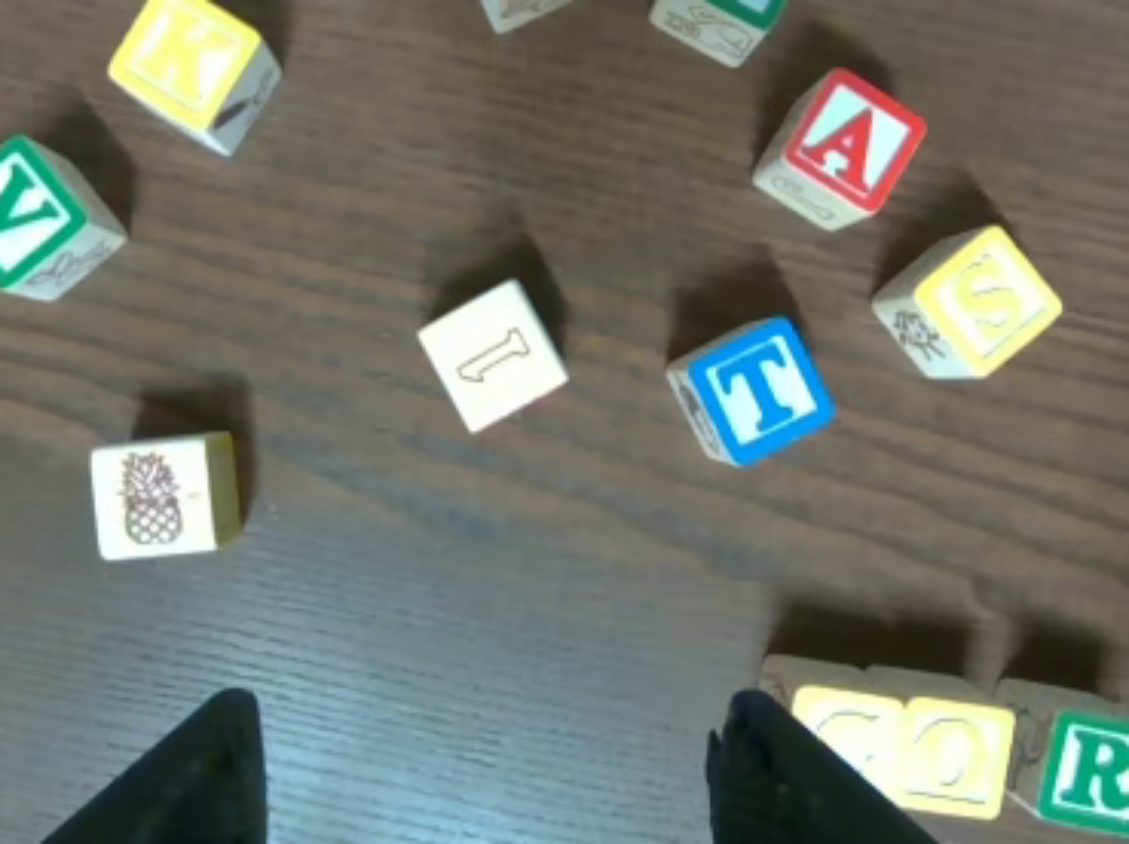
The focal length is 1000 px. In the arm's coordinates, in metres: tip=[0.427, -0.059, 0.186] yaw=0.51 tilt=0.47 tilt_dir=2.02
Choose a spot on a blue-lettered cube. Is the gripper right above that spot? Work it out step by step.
Blue-lettered cube: at (751, 386)
Where the gripper would land: (453, 525)
Gap right in the picture: about 0.077 m
Gap up in the picture: about 0.041 m
Picture right, in the arm's axes = (cos(yaw), sin(yaw)) = (cos(0.51), sin(0.51)) = (0.873, 0.488)
Picture up, in the arm's axes = (-sin(yaw), cos(yaw)) = (-0.488, 0.873)
Move = gap right * picture right + gap up * picture up = 0.077 * (0.873, 0.488) + 0.041 * (-0.488, 0.873) = (0.047, 0.073) m
Target = tip + move = (0.427, -0.059) + (0.047, 0.073) = (0.474, 0.014) m
Length of the move = sqrt(0.047^2 + 0.073^2) = 0.087 m
Lined up (within 0.02 m)? 0.087 >= 0.02, so no
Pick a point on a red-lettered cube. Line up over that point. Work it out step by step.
Red-lettered cube: at (852, 136)
Where the gripper would land: (453, 525)
Gap right in the picture: about 0.102 m
Gap up in the picture: about 0.107 m
Picture right, in the arm's axes = (cos(yaw), sin(yaw)) = (cos(0.51), sin(0.51)) = (0.873, 0.488)
Picture up, in the arm's axes = (-sin(yaw), cos(yaw)) = (-0.488, 0.873)
Move = gap right * picture right + gap up * picture up = 0.102 * (0.873, 0.488) + 0.107 * (-0.488, 0.873) = (0.037, 0.143) m
Target = tip + move = (0.427, -0.059) + (0.037, 0.143) = (0.464, 0.084) m
Length of the move = sqrt(0.037^2 + 0.143^2) = 0.148 m
Lined up to begin with (within 0.02 m)? 0.148 >= 0.02, so no
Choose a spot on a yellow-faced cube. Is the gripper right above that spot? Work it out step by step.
Yellow-faced cube: at (191, 65)
Where the gripper would land: (453, 525)
Gap right in the picture: about -0.070 m
Gap up in the picture: about 0.121 m
Picture right, in the arm's axes = (cos(yaw), sin(yaw)) = (cos(0.51), sin(0.51)) = (0.873, 0.488)
Picture up, in the arm's axes = (-sin(yaw), cos(yaw)) = (-0.488, 0.873)
Move = gap right * picture right + gap up * picture up = -0.070 * (0.873, 0.488) + 0.121 * (-0.488, 0.873) = (-0.120, 0.071) m
Target = tip + move = (0.427, -0.059) + (-0.120, 0.071) = (0.307, 0.012) m
Length of the move = sqrt((-0.120)^2 + 0.071^2) = 0.139 m
Lined up (within 0.02 m)? 0.139 >= 0.02, so no
